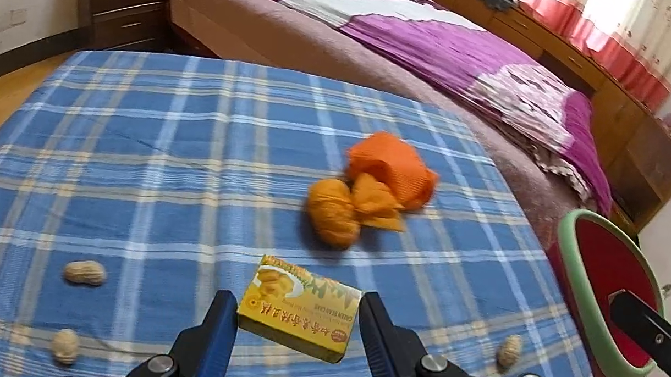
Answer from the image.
Query: How long would the yellow snack box be if I held it up to a ruler? Answer in a sentence.
Result: Taking its longest dimension, the yellow snack box measures about 39 millimeters.
Query: Does the yellow snack box measure less than 40 millimeters from side to side? True or false?
Result: True.
Query: how far away is the purple quilt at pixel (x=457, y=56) from the camera in this shot
Answer in a sentence.
Result: The image puts the purple quilt at a depth of 838 millimeters.
